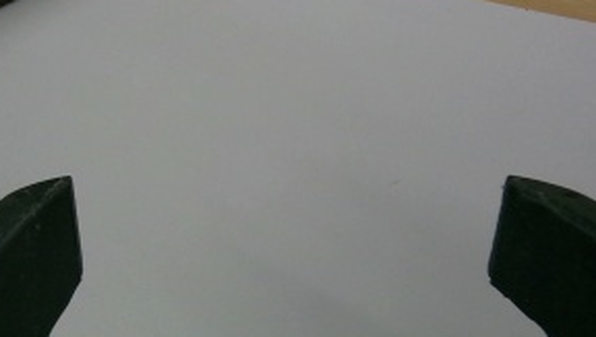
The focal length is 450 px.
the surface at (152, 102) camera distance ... 30 centimetres.
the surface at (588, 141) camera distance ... 27 centimetres.
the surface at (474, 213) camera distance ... 23 centimetres.
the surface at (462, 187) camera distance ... 24 centimetres.
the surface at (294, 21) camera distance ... 37 centimetres.
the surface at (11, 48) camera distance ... 35 centimetres.
